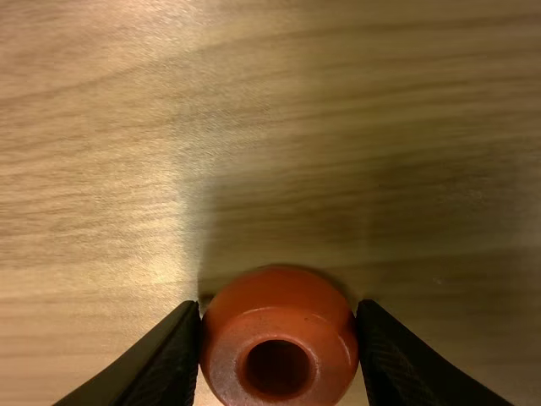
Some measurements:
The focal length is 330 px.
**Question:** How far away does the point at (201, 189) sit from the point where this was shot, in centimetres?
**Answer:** 8.9 centimetres

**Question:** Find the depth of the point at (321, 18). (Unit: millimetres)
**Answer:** 77 millimetres

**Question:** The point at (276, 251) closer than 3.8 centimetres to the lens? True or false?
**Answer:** false

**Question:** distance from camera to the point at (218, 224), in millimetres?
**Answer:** 92 millimetres

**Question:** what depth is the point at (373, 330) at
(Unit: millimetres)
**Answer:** 74 millimetres

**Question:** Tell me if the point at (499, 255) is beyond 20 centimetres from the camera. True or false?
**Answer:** false

